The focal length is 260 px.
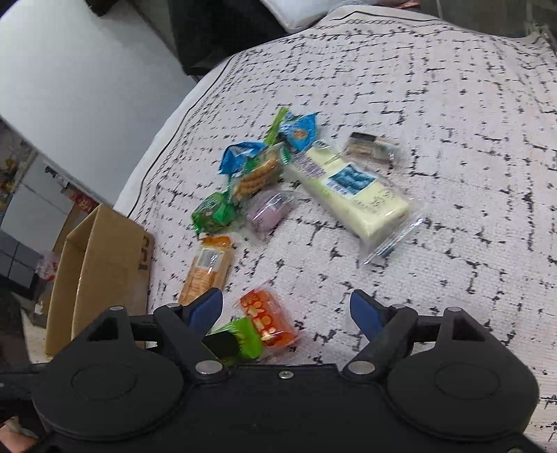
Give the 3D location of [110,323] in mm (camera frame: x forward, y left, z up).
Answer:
(72, 62, -33)

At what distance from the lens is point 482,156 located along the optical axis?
6.45 inches

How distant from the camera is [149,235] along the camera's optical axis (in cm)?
32.2

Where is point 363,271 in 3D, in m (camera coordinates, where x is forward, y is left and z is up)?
(0.176, -0.055, -0.030)

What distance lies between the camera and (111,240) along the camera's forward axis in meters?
0.259

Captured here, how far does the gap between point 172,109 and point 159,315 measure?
1605 mm

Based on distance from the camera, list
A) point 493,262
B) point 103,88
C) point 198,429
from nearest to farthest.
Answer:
point 198,429 < point 493,262 < point 103,88

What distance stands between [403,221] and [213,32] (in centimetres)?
57.4

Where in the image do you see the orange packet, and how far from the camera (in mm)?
(268,319), 173 mm

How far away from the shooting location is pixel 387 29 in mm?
299

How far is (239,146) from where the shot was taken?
283 mm

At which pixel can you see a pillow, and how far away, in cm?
(296, 10), 37.6 cm

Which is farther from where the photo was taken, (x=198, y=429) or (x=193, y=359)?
(x=193, y=359)

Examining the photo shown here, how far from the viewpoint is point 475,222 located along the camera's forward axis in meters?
0.151

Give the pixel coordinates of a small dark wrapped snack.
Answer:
(370,146)

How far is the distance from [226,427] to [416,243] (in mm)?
167

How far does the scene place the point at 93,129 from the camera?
0.994 metres

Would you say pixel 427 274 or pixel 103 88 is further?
pixel 103 88

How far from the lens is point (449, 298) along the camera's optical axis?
0.142 meters

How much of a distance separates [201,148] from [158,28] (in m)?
1.358
